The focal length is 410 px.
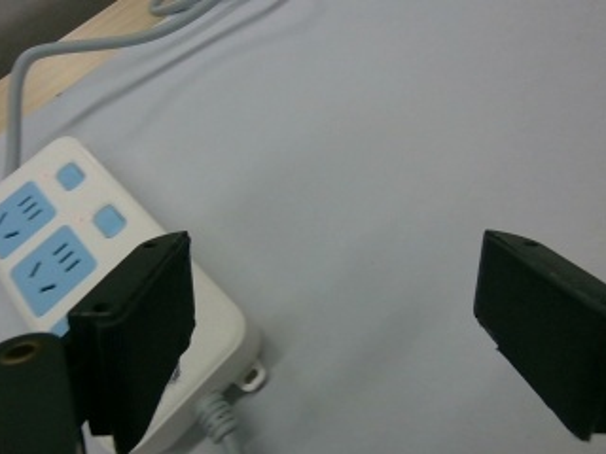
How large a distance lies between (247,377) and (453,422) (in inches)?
3.36

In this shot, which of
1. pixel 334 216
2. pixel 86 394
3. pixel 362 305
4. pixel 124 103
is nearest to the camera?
pixel 86 394

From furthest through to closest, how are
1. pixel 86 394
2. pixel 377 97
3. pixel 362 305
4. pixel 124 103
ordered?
pixel 124 103
pixel 377 97
pixel 362 305
pixel 86 394

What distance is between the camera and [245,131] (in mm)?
247

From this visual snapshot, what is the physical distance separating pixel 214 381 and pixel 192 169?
12.8cm

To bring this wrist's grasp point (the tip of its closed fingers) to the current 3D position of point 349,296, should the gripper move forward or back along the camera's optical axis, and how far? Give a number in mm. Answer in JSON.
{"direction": "forward", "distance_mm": 76}

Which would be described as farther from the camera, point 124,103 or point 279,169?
point 124,103

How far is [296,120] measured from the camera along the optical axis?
0.244m

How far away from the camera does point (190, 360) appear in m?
0.159

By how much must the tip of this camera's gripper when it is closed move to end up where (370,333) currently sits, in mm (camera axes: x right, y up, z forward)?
(20, -39, 67)

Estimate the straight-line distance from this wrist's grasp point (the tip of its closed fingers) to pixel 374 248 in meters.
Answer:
0.088

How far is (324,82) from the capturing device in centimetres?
25.4

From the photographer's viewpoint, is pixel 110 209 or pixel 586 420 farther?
pixel 110 209

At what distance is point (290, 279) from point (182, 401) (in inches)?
2.85

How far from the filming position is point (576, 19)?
0.824 feet

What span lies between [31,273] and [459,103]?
237mm

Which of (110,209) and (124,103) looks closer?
(110,209)

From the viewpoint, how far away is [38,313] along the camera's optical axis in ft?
0.594

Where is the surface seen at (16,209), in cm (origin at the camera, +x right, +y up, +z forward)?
(-14.9, 0.9, 21.2)

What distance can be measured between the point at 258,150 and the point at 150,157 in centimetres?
6.9

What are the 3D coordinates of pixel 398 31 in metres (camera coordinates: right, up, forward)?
(0.062, 0.126, 0.264)

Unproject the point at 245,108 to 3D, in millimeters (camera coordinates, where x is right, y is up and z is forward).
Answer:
(-36, 74, 256)

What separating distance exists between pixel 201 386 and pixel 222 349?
16mm

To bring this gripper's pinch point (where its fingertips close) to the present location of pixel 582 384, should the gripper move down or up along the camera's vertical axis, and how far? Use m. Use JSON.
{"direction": "down", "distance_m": 0.019}

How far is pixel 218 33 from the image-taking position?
0.295 meters

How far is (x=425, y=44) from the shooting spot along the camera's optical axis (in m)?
0.254

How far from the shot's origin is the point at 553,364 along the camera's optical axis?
0.075 m
